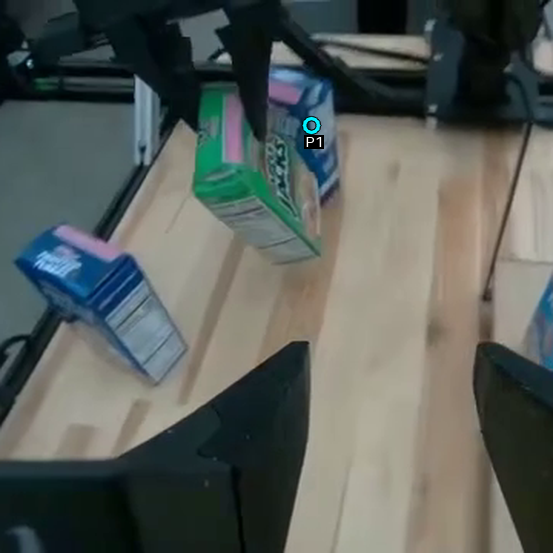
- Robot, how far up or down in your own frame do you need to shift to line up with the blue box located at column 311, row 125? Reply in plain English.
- Viewed through the wrist-mounted camera, the blue box located at column 311, row 125 is displaced vertically from the gripper's boresight by 2.9cm up.
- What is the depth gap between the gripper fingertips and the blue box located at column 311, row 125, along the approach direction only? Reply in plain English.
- The forward distance from the fingertips along the gripper's pointing direction to the blue box located at column 311, row 125 is 35.1cm.
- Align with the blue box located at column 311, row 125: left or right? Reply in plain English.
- The blue box located at column 311, row 125 lies to the gripper's left.
